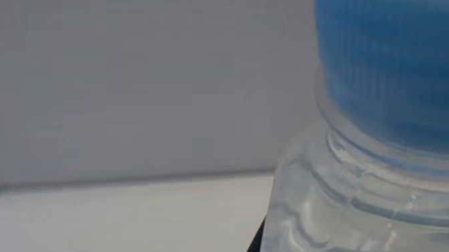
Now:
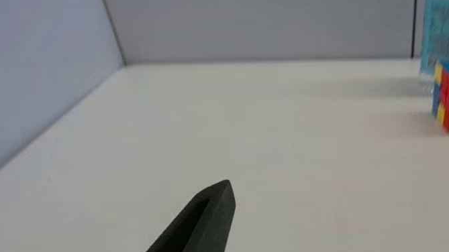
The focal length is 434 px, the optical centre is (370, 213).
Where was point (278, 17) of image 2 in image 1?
[206, 125]
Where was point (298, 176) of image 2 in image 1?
out of view
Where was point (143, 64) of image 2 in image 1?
[6, 191]
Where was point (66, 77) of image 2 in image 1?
out of view
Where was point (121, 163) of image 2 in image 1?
out of view
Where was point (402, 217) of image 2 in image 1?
out of view
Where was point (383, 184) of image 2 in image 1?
out of view
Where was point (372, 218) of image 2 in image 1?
out of view
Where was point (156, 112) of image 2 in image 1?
out of view
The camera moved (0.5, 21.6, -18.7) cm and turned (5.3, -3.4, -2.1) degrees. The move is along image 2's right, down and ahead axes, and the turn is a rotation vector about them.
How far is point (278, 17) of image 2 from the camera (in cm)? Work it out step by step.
In image 1: (206, 125)
Lens distortion: small
With the camera's turn undone = (206, 125) rotated by (-5.3, 3.4, 2.1) degrees = (239, 162)
Disparity in y = 162 - 17 = 145 px
Pixels from centre = 162 - 213 = -51 px
Depth = (focal length · move down - pixels from centre · move ahead) / disparity = (434 · 21.6 - (-51) · (-18.7)) / 145 = (9374.4 - 953.7) / 145 = 8420.7 / 145 = 58.1 cm
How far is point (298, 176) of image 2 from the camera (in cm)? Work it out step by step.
In image 1: out of view, so can't triangulate
Estimated depth ≈ 37.8 cm
